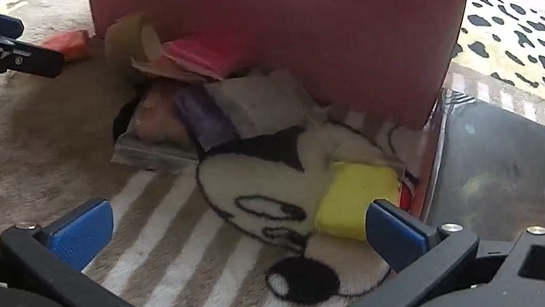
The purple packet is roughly 20 mm across.
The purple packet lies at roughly 218 mm from the camera.
